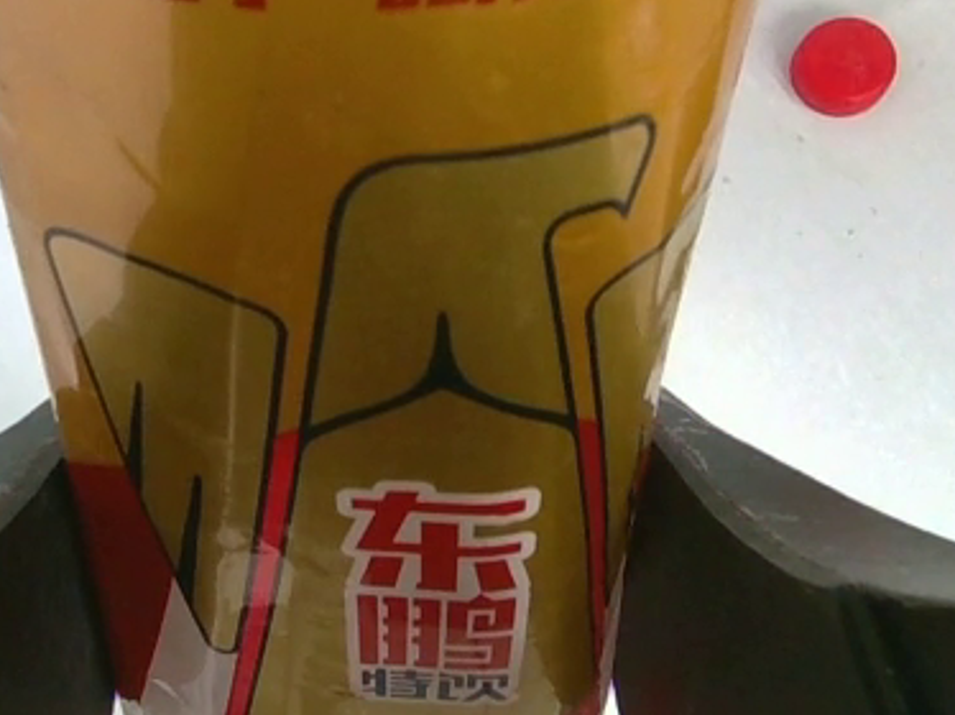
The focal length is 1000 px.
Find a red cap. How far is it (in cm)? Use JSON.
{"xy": [843, 70], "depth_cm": 32.8}
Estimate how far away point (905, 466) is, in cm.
31.3
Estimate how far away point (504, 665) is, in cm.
10.4
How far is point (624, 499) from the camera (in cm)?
10.1
